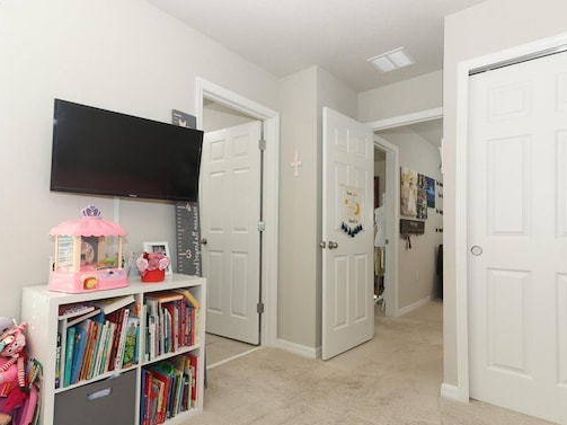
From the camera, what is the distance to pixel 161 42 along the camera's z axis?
7.95ft

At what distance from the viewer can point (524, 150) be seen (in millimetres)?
2103

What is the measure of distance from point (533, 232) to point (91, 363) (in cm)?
247

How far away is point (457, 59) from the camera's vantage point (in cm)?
234

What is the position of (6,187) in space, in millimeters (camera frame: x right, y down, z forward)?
(-1327, -117, 1744)

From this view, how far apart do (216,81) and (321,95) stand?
3.11ft

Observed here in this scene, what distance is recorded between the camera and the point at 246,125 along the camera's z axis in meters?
3.42

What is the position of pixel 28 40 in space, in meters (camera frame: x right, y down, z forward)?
(-1.28, -0.86, 1.84)

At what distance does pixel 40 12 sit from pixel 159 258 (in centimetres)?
140

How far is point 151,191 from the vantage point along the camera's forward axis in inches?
86.8

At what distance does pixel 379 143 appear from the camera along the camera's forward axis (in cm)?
428

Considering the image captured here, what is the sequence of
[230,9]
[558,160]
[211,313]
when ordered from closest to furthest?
1. [558,160]
2. [230,9]
3. [211,313]

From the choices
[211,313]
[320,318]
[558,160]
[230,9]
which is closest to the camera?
[558,160]

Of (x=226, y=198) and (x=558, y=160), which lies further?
(x=226, y=198)

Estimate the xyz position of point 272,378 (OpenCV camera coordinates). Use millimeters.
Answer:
(-80, 1201, 2545)

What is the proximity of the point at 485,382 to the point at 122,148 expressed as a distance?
8.56 ft

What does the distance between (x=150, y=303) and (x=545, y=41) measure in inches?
105

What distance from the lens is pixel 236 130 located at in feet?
11.5

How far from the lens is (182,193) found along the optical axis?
2365 millimetres

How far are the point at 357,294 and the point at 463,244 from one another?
1.29 meters

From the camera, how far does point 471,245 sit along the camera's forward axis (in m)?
2.26

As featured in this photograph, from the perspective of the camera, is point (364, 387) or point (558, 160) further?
point (364, 387)

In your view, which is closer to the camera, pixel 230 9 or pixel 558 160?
pixel 558 160
